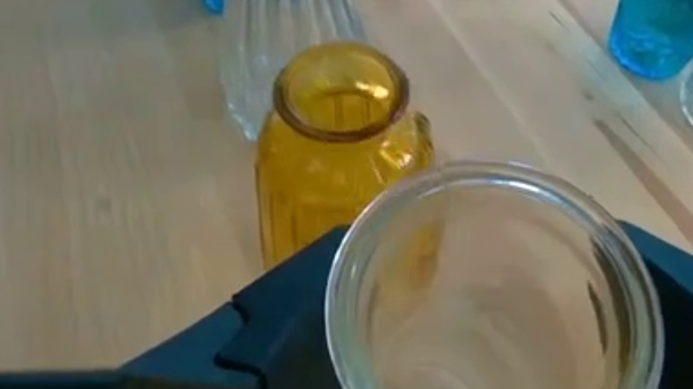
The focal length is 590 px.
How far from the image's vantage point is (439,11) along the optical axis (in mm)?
396

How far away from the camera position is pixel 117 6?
33.9cm

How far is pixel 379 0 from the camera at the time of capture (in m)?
0.40

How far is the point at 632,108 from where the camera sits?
0.35m

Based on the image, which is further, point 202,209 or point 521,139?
point 521,139

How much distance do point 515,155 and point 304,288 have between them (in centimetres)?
27.4

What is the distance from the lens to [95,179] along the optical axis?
10.99 inches

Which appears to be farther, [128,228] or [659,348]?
[128,228]

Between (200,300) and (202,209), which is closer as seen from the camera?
(200,300)

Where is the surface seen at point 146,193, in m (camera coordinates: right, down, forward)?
(-0.087, -0.001, 0.274)

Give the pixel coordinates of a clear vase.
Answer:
[490, 315]

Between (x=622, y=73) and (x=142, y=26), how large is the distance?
11.55 inches

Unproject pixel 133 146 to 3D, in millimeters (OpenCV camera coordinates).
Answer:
(-97, -23, 288)

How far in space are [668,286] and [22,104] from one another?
30.8 cm

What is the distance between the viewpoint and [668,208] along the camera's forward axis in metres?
0.31

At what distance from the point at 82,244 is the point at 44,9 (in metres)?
0.15

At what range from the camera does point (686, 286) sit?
0.238 ft

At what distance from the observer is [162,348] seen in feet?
0.22
